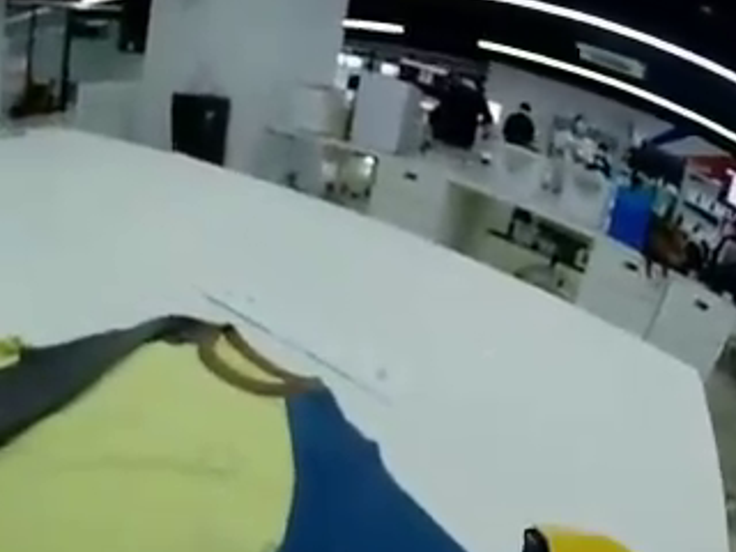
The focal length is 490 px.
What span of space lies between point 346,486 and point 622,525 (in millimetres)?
292

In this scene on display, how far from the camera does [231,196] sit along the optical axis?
107.9 cm

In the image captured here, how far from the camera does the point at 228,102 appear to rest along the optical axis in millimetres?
2855

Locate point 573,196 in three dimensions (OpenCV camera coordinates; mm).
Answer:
(1040, -401, 2256)

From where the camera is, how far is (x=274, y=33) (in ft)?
9.618

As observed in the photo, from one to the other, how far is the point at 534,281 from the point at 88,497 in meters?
3.858

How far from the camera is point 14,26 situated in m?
4.649

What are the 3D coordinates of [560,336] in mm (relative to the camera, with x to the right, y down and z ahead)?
(334, 94, 787)

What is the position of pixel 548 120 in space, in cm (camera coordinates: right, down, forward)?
(271.2, -223.3, 651.2)

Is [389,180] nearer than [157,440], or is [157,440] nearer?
[157,440]

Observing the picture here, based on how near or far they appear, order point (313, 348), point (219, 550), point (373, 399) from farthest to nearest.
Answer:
point (313, 348) → point (373, 399) → point (219, 550)

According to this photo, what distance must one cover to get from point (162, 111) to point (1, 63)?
16.094 ft

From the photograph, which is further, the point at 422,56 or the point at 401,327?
the point at 422,56

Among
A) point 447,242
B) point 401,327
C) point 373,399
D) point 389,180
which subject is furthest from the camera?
point 447,242

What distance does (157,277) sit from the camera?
2.016 feet

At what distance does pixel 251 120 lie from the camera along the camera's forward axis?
117.29 inches

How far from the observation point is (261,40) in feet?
9.374

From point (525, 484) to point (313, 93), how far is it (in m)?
2.624

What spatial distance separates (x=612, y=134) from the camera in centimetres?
611.7

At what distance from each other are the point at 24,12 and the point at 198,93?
14.710 ft

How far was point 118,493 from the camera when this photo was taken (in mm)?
282

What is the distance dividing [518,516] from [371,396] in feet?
0.637

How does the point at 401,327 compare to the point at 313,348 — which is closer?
the point at 313,348
